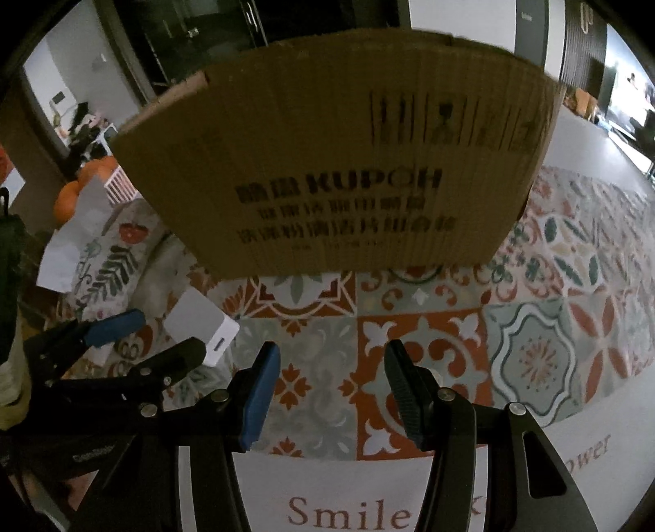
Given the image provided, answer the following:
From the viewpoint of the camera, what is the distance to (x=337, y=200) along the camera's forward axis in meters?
0.12

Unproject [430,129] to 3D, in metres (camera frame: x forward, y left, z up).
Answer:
(0.084, -0.040, 0.062)

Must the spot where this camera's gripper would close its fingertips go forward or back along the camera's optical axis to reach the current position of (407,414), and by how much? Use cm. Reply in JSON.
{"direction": "back", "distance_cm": 5.3}

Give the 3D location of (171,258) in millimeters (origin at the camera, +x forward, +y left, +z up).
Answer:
(242, 179, 27)

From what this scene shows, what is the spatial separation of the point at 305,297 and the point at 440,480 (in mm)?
161

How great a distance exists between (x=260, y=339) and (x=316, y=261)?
7.1cm

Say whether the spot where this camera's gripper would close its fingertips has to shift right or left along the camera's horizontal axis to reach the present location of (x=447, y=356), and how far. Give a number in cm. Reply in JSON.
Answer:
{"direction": "right", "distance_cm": 7.7}

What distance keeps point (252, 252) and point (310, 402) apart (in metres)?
0.11

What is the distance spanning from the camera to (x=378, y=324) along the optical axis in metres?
0.17

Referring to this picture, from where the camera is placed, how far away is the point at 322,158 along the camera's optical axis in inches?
3.99

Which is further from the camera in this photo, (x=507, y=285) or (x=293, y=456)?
(x=507, y=285)

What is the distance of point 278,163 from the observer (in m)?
0.10

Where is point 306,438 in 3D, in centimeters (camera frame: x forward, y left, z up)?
(14.2, 1.6, -10.2)

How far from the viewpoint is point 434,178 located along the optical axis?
0.11 meters

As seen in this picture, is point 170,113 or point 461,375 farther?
point 461,375

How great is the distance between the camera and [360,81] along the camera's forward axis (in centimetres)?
6.9

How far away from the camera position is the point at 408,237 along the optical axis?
0.15 m

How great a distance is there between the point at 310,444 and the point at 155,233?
26.9 centimetres

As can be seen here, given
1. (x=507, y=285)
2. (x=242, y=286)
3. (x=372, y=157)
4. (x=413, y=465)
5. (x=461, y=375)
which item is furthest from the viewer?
(x=242, y=286)

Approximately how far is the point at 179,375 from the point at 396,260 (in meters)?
0.16

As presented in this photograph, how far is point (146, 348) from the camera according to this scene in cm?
19.3

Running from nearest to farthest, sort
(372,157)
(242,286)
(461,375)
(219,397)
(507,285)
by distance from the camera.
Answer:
(219,397) < (372,157) < (461,375) < (507,285) < (242,286)

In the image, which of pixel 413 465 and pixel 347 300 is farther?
pixel 347 300

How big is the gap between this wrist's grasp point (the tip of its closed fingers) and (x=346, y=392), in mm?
44

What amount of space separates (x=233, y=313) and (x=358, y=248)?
11.3 cm

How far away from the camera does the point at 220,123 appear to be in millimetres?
83

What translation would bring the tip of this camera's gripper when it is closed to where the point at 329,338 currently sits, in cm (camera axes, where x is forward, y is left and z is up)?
(4.3, 0.2, -0.3)
